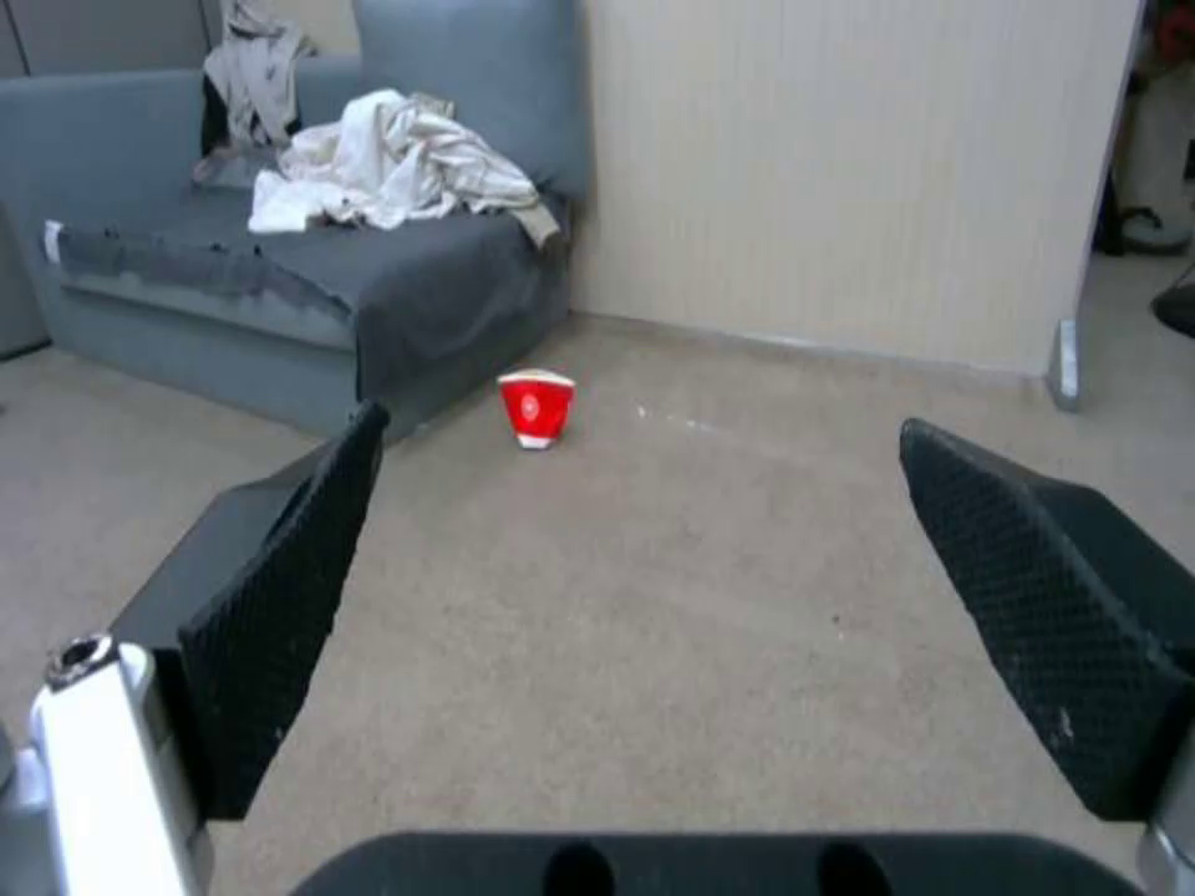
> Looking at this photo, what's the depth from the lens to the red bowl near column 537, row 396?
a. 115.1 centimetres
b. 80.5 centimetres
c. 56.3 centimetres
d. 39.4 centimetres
a
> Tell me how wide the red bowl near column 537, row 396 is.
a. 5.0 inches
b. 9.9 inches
a
